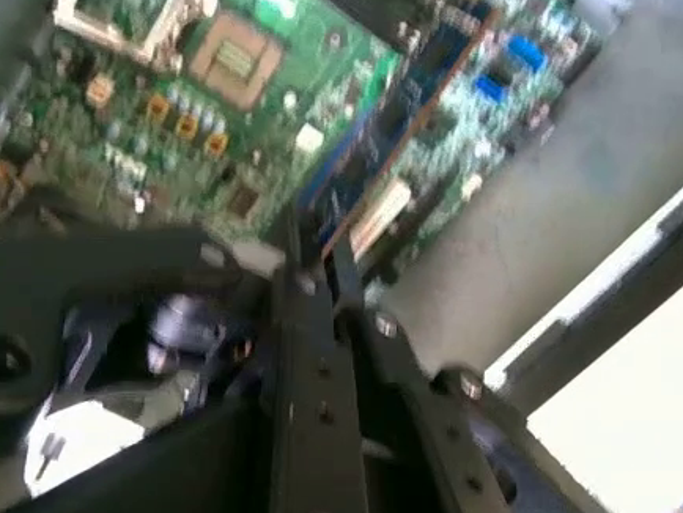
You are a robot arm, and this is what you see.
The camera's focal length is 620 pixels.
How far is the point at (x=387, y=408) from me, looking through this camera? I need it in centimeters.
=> 9.8 cm
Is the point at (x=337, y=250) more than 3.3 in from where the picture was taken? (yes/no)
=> yes
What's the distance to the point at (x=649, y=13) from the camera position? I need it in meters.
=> 0.331 m
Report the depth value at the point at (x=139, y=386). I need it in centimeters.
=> 10.2 cm
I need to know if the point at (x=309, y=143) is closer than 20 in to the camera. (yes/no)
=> yes
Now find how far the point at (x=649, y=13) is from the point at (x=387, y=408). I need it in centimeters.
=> 31.2 cm
